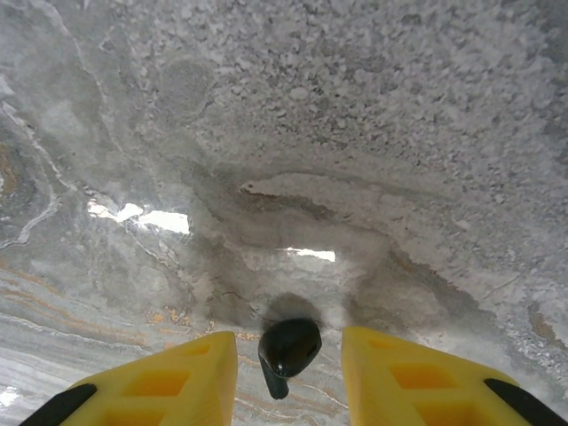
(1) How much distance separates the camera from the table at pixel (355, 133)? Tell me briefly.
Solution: Close to 73 millimetres.
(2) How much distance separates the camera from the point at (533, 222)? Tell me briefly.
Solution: Close to 79 millimetres.
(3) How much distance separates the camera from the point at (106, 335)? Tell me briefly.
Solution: Close to 106 millimetres.
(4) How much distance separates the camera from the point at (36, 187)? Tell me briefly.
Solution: Close to 84 millimetres.
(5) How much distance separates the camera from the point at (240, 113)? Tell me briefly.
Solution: Close to 72 millimetres.
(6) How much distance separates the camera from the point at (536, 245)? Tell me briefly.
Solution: Close to 82 millimetres.
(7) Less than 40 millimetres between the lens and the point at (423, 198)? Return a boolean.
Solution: false
